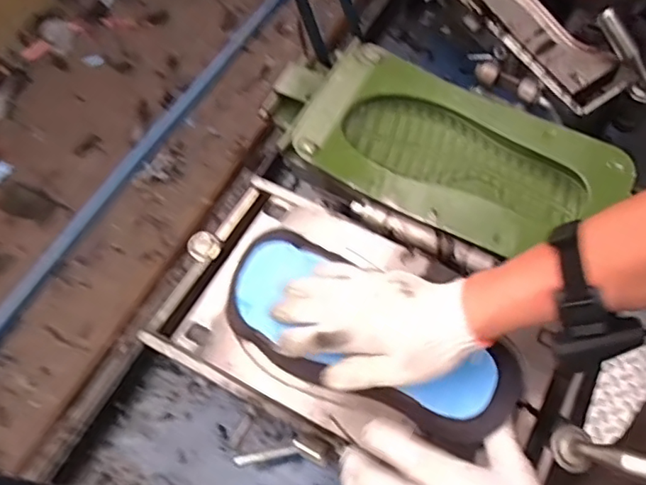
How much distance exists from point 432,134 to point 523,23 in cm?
19.5

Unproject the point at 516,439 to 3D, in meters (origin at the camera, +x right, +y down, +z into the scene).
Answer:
(0.157, 0.159, 0.439)

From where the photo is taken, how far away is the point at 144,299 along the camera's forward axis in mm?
755

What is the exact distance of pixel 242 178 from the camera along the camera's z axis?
80.1 centimetres

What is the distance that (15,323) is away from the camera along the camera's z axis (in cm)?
76.9

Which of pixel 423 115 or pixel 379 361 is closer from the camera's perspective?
pixel 379 361

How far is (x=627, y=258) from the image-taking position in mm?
345

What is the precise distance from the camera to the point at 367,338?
442 mm

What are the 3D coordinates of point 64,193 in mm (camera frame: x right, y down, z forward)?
(-335, -69, 843)

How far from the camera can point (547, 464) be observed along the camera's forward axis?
18.26 inches

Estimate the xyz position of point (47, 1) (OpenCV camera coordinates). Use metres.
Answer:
(-0.436, -0.399, 1.015)

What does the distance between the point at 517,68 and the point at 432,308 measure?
371mm

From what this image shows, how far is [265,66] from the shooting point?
0.870 m

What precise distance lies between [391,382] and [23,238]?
0.592m

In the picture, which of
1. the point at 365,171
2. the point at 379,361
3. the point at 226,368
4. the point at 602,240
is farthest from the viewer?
the point at 365,171

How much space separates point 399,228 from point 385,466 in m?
0.213

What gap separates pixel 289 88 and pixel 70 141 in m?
0.406

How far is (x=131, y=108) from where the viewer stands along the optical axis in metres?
0.894

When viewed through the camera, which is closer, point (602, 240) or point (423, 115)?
point (602, 240)

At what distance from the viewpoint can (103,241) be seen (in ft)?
2.607

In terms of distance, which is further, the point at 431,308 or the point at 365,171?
the point at 365,171

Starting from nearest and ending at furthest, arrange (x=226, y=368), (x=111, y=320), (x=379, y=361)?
(x=379, y=361), (x=226, y=368), (x=111, y=320)

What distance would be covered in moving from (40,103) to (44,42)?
122 mm
